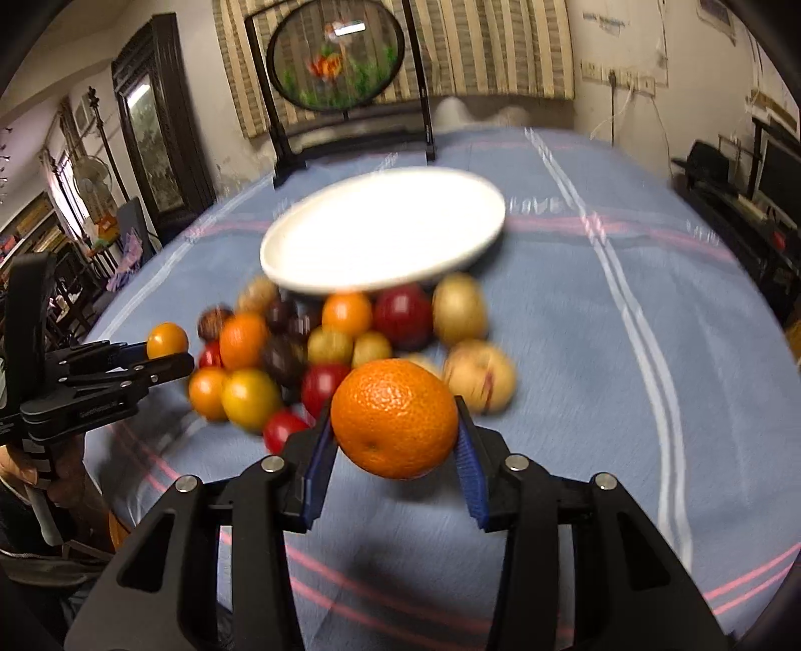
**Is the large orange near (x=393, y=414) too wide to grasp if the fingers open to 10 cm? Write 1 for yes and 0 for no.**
0

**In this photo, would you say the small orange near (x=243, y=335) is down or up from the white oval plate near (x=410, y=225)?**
Down

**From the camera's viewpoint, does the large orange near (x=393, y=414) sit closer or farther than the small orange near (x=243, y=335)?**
Closer

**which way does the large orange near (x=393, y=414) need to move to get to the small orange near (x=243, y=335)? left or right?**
Left

